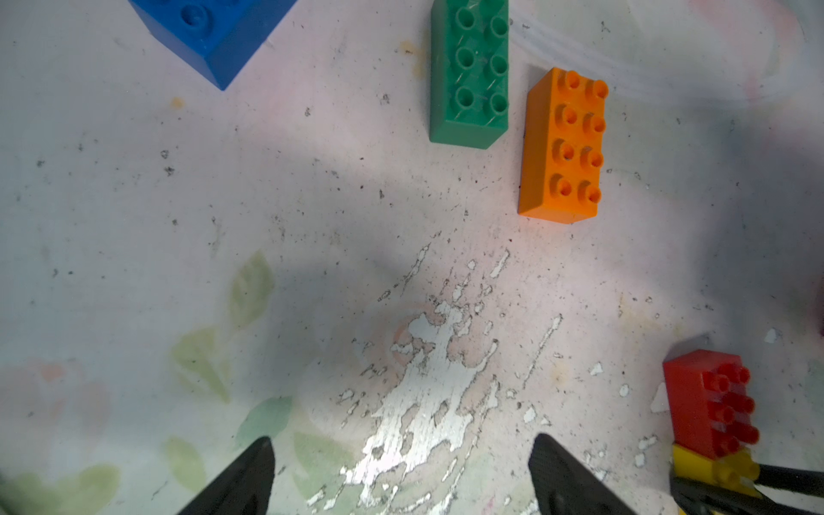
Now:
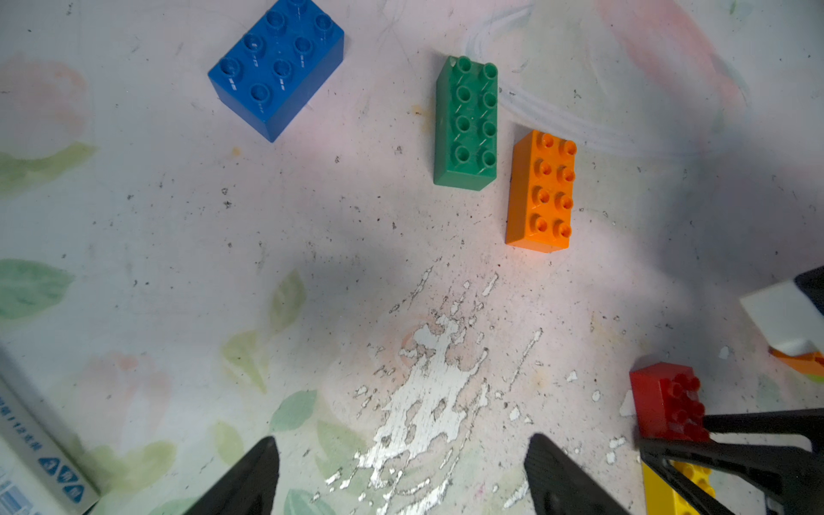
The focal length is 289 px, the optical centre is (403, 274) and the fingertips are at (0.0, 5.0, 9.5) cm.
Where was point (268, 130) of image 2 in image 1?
[212, 70]
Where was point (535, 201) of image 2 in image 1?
[556, 158]
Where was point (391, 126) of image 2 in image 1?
[374, 68]
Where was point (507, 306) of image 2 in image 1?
[520, 289]
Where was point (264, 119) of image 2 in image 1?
[204, 54]
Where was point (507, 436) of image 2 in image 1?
[520, 441]
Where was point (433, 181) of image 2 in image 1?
[429, 137]
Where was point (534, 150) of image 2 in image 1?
[554, 93]
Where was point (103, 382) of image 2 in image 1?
[21, 396]
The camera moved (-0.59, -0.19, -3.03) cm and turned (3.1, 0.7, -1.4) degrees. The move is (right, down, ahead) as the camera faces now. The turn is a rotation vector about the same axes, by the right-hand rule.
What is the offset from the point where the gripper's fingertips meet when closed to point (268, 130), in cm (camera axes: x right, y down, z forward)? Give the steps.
Match in image 1: (212, 70)
Lens distortion: small
Corrected for the turn = (212, 70) rotated by (-3.1, -0.7, 1.4) degrees = (219, 87)
Shift in x = 219 − 268 = -49 px
Pixels from centre = 219 − 403 = -184 px
Depth = (focal length × move right − pixels from centre × move ahead) ÷ shift = (289 × (-0.59) − (-184) × (-3.03)) ÷ (-49) = (-170.51 − 557.52) ÷ (-49) = -728.03 ÷ (-49) = 14.9 cm
Right of the camera ≈ -7.0 cm
Down from the camera ≈ -7.0 cm
From the fingertips = (right, down, depth) − fingertips = (-7.0, -7.0, 14.9) − (0.0, 5.0, 9.5) = (-7.0, -12.0, 5.4) cm
Would closing now pinch that exact spot? no
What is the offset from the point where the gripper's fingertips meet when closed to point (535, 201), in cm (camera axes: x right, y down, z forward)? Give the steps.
Match in image 1: (556, 158)
Lens distortion: small
Corrected for the turn = (556, 158) rotated by (-3.1, -0.7, 1.4) degrees = (551, 180)
Shift in y = 180 − 201 = -21 px
Pixels from centre = 180 − 274 = -94 px
Depth = (focal length × move down − pixels from centre × move ahead) ÷ shift = (289 × (-0.19) − (-94) × (-3.03)) ÷ (-21) = (-54.91 − 284.82) ÷ (-21) = -339.73 ÷ (-21) = 16.2 cm
Right of the camera ≈ 7.4 cm
Down from the camera ≈ -3.9 cm
From the fingertips = (right, down, depth) − fingertips = (7.4, -3.9, 16.2) − (0.0, 5.0, 9.5) = (7.4, -8.9, 6.7) cm
Would closing now pinch that exact spot? no
